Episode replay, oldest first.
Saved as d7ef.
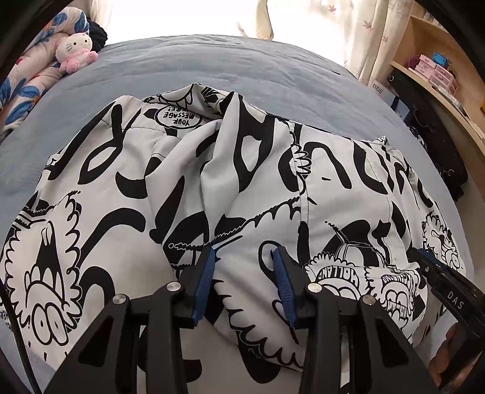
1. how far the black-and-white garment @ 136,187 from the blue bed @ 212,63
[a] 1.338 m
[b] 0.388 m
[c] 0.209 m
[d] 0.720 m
[b]
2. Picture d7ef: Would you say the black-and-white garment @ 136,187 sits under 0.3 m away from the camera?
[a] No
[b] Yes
[b]
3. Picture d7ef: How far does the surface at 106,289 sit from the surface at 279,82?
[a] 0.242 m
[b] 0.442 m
[b]
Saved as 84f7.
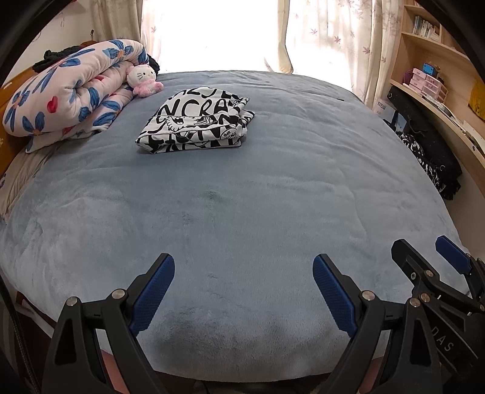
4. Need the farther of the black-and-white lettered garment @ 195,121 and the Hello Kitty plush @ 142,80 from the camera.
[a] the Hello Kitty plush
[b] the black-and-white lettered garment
[a]
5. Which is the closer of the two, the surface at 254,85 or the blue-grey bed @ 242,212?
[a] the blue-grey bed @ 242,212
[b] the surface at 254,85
[a]
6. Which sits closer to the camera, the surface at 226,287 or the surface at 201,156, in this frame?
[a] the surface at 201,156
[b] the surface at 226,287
[b]
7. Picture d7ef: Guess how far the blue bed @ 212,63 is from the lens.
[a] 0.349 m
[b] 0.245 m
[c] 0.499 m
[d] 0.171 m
[a]
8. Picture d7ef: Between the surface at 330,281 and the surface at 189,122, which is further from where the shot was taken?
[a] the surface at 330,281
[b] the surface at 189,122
[b]
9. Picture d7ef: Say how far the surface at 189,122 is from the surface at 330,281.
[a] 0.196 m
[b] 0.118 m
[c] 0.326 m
[a]
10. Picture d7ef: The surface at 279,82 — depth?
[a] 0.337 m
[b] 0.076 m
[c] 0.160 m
[a]
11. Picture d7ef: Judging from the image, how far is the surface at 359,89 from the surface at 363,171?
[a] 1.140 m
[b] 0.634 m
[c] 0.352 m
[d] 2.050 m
[b]
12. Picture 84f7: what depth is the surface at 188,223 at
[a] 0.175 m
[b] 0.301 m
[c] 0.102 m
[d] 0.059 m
[b]
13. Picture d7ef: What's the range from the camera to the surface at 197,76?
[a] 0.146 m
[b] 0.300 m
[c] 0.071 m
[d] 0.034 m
[b]
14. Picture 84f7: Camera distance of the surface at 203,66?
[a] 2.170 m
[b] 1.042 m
[b]
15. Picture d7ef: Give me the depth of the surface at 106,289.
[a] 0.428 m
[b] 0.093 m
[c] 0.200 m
[b]
